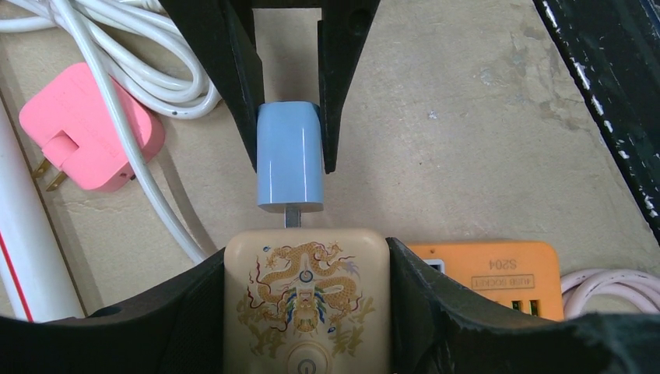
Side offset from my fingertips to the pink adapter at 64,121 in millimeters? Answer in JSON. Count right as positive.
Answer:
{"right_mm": -143}
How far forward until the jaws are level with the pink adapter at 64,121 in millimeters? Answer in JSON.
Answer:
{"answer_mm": 71}
